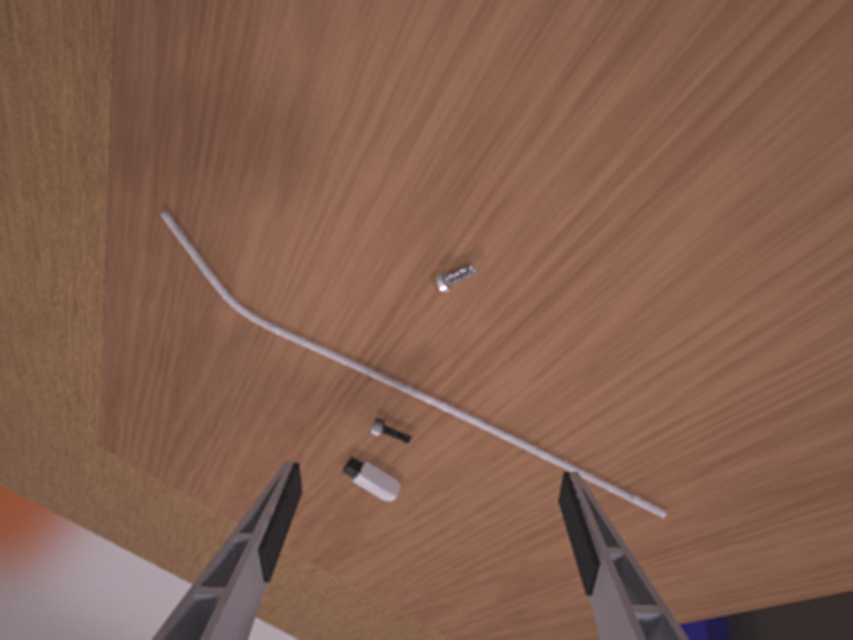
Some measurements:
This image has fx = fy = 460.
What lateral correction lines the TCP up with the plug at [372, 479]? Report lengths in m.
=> Just about 0.052 metres to the left.
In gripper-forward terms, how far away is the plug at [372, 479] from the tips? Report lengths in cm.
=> It's 18.7 centimetres.
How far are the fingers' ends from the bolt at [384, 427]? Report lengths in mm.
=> It's 211 millimetres.
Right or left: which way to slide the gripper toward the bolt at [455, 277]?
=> Pretty sure it's right.
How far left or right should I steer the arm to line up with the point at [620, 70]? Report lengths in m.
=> 0.070 metres to the right, approximately.
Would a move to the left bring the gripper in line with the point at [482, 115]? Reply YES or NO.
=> NO
